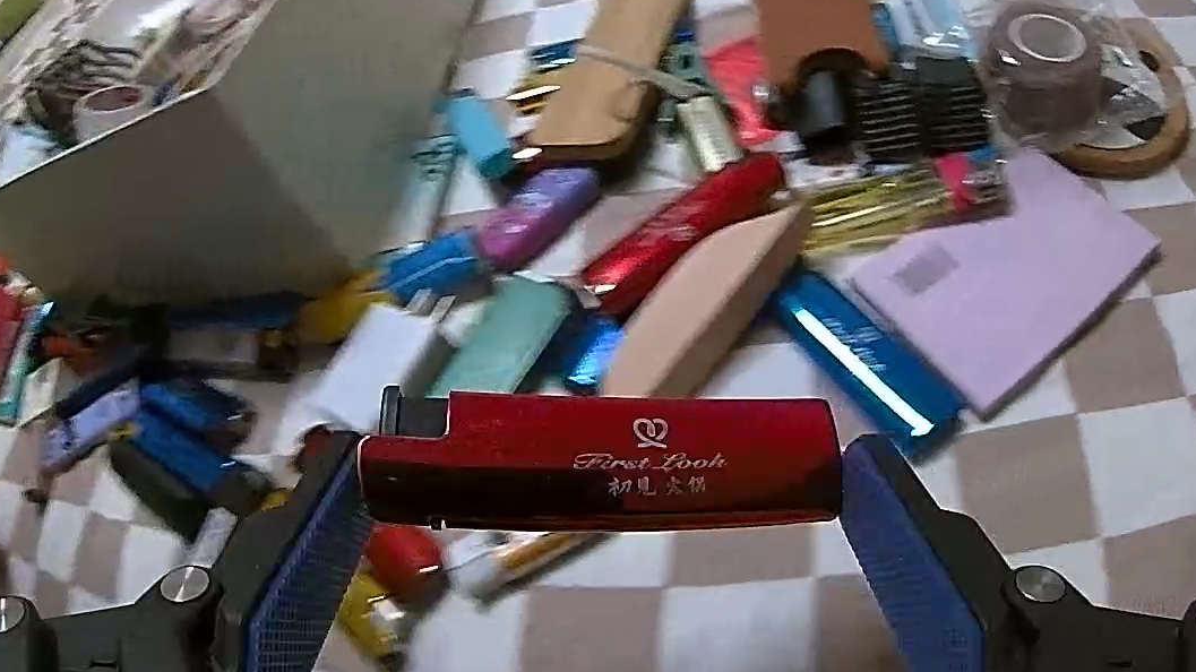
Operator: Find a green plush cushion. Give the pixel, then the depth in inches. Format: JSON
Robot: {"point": null, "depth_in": null}
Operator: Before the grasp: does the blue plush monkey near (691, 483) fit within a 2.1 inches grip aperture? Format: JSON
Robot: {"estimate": null}
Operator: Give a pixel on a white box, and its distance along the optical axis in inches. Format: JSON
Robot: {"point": [287, 145], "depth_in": 9}
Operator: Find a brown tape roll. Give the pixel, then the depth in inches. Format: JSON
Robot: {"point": [1047, 68], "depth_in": 8}
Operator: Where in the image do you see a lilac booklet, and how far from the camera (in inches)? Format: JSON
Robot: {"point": [1007, 287], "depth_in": 8}
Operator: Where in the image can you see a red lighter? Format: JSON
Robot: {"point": [601, 461]}
